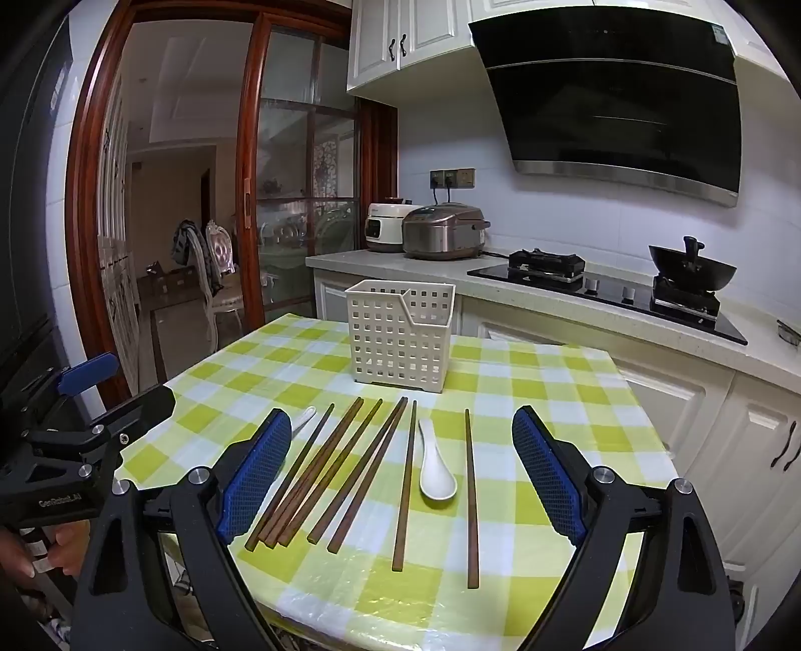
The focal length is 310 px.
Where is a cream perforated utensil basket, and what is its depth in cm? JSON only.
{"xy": [399, 324], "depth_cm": 42.7}
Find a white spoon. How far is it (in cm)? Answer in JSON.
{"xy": [438, 484], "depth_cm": 27.4}
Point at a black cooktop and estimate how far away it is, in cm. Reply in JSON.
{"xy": [610, 297], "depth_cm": 62.4}
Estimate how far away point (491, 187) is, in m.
1.23
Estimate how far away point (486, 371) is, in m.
0.52
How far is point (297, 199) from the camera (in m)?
1.34
